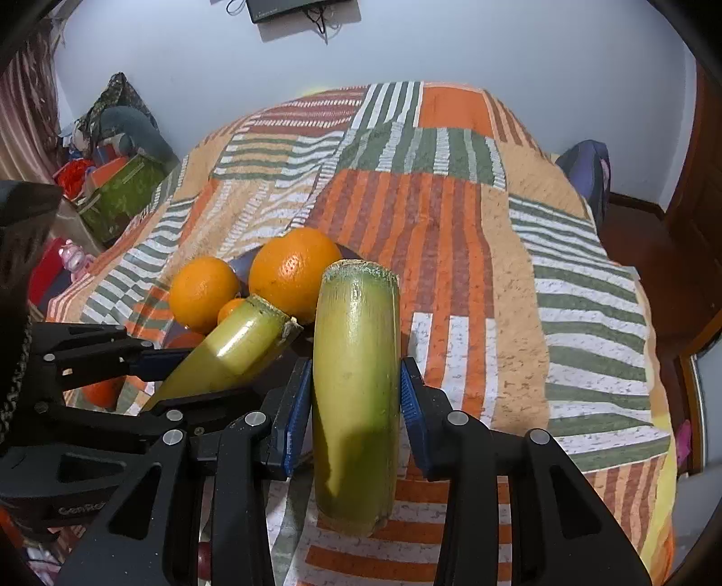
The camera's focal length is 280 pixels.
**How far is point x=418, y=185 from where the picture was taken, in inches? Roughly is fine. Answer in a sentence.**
From the look of it, point x=418, y=185 is 11 in from the camera.

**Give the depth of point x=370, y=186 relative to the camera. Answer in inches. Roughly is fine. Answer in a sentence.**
In this image, the depth of point x=370, y=186 is roughly 11 in.

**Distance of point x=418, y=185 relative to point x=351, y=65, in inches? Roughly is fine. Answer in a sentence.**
A straight line from point x=351, y=65 to point x=418, y=185 would be 39 in long.

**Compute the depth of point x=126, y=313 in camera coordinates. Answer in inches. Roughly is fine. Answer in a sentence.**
The distance from the camera to point x=126, y=313 comes out to 10 in.

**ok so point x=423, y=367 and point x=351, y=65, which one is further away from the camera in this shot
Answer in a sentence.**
Between point x=351, y=65 and point x=423, y=367, the one that lies farther from the camera is point x=351, y=65.

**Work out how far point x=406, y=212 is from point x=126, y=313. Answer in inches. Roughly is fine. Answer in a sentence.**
In the real scene, point x=406, y=212 and point x=126, y=313 are separated by 13 in, point to point.

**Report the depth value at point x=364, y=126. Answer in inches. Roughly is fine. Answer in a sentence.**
The distance between the lens and point x=364, y=126 is 14 in.

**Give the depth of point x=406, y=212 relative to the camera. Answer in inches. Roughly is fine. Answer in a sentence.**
From where the picture was taken, point x=406, y=212 is about 10 in away.

